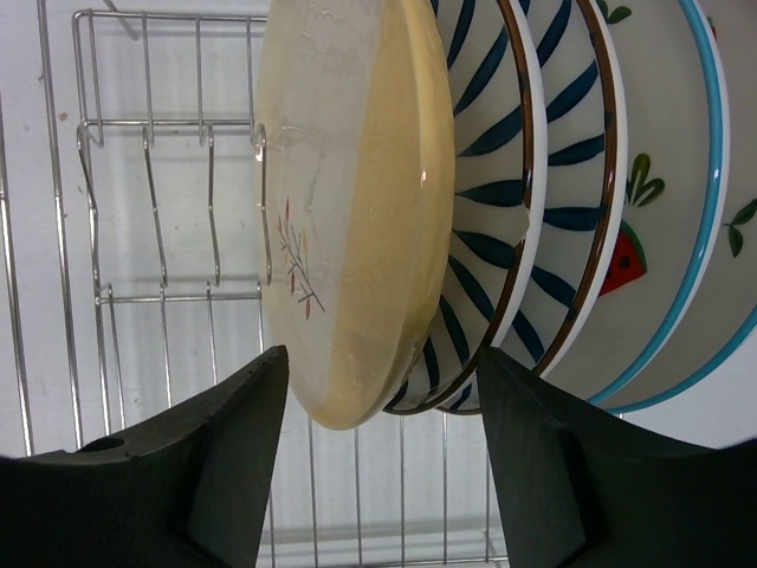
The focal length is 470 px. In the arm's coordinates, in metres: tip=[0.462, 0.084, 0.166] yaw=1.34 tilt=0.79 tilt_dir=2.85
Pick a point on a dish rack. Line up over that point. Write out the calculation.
Dish rack: at (154, 237)
Going straight down, the gripper lands at: (378, 360)
Gap right in the picture ≈ -0.141 m
Gap up in the picture ≈ 0.049 m
Picture right, in the arm's axes = (cos(yaw), sin(yaw)) = (cos(1.34), sin(1.34)) = (0.229, 0.973)
Picture up, in the arm's axes = (-sin(yaw), cos(yaw)) = (-0.973, 0.229)
Move = gap right × picture right + gap up × picture up = -0.141 × (0.229, 0.973) + 0.049 × (-0.973, 0.229) = (-0.080, -0.126) m
Target = tip + move = (0.462, 0.084) + (-0.080, -0.126) = (0.382, -0.042) m
Length of the move = √((-0.080)² + (-0.126)²) = 0.149 m
Lined up already (within 0.02 m)? 0.149 ≥ 0.02, so no
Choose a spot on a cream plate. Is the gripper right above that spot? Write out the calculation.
Cream plate: at (355, 213)
Going straight down, the gripper lands at: (378, 360)
Gap right in the picture ≈ -0.006 m
Gap up in the picture ≈ 0.048 m
Picture right, in the arm's axes = (cos(yaw), sin(yaw)) = (cos(1.34), sin(1.34)) = (0.229, 0.973)
Picture up, in the arm's axes = (-sin(yaw), cos(yaw)) = (-0.973, 0.229)
Move = gap right × picture right + gap up × picture up = -0.006 × (0.229, 0.973) + 0.048 × (-0.973, 0.229) = (-0.048, 0.005) m
Target = tip + move = (0.462, 0.084) + (-0.048, 0.005) = (0.414, 0.089) m
Length of the move = √((-0.048)² + 0.005²) = 0.048 m
Lined up (within 0.02 m)? 0.048 ≥ 0.02, so no
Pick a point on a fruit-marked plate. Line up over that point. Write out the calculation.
Fruit-marked plate: at (645, 237)
Going straight down, the gripper lands at: (378, 360)
Gap right in the picture ≈ 0.086 m
Gap up in the picture ≈ 0.039 m
Picture right, in the arm's axes = (cos(yaw), sin(yaw)) = (cos(1.34), sin(1.34)) = (0.229, 0.973)
Picture up, in the arm's axes = (-sin(yaw), cos(yaw)) = (-0.973, 0.229)
Move = gap right × picture right + gap up × picture up = 0.086 × (0.229, 0.973) + 0.039 × (-0.973, 0.229) = (-0.018, 0.093) m
Target = tip + move = (0.462, 0.084) + (-0.018, 0.093) = (0.444, 0.177) m
Length of the move = √((-0.018)² + 0.093²) = 0.095 m
Lined up already (within 0.02 m)? 0.095 ≥ 0.02, so no
